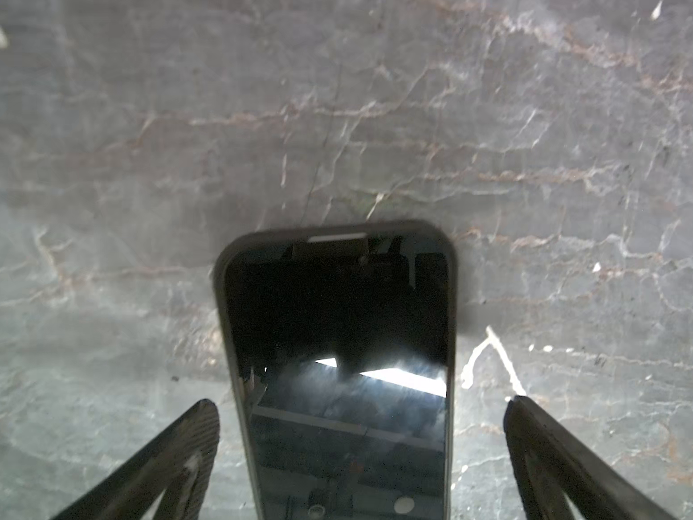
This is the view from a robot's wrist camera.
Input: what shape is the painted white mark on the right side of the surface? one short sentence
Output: It's an upside-down V, like a caret.
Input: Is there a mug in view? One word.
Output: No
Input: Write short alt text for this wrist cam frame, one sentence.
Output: A dark phone lies on a grey, veined stone-look surface between two gripper fingertips.
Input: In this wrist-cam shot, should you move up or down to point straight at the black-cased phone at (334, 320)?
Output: Move the hand up.
